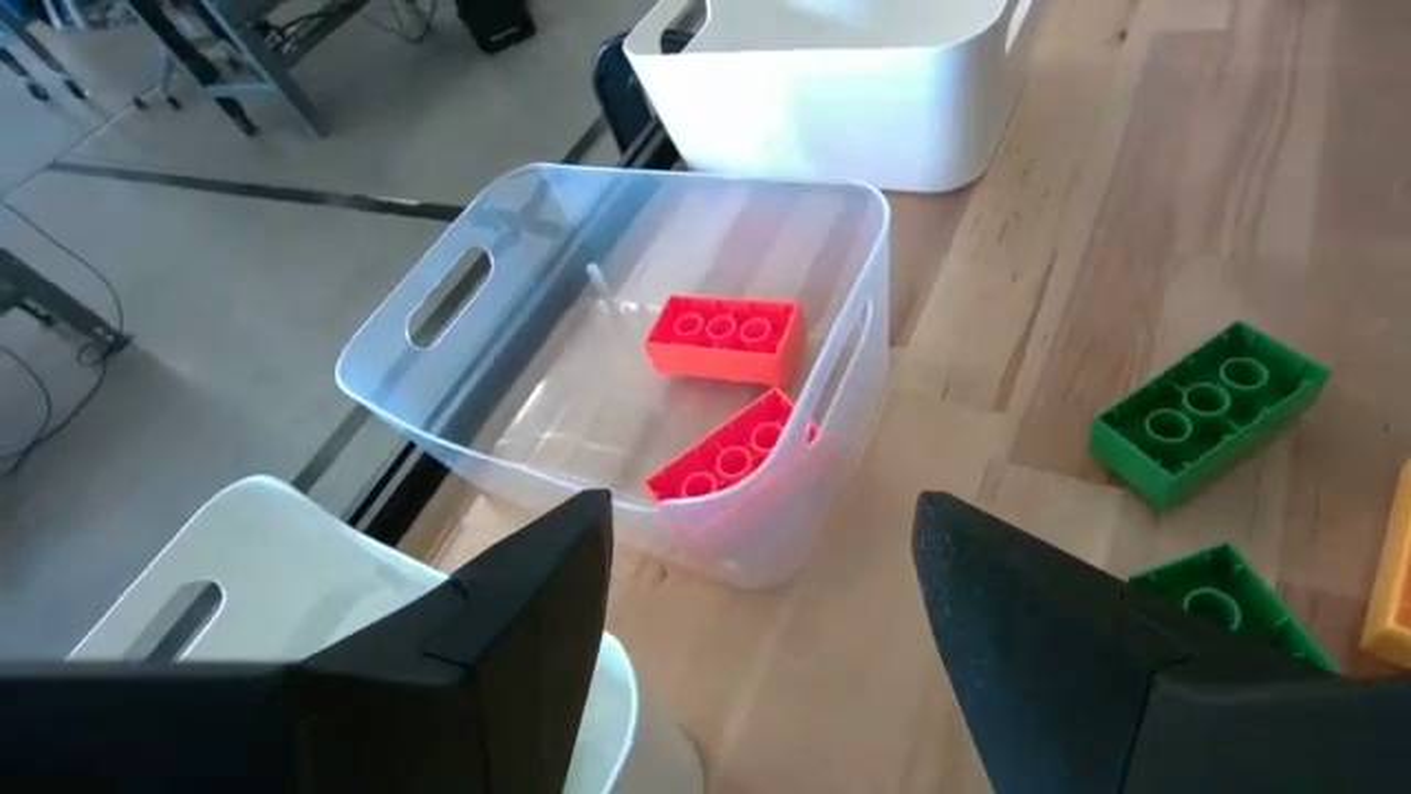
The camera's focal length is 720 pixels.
(1) Was the camera aimed too far left to have the green block at (x=1237, y=389) centred?
Solution: Yes.
(2) Counting pixel columns from the left edge, does the green block at (x=1237, y=389) come before the middle column?
Solution: No.
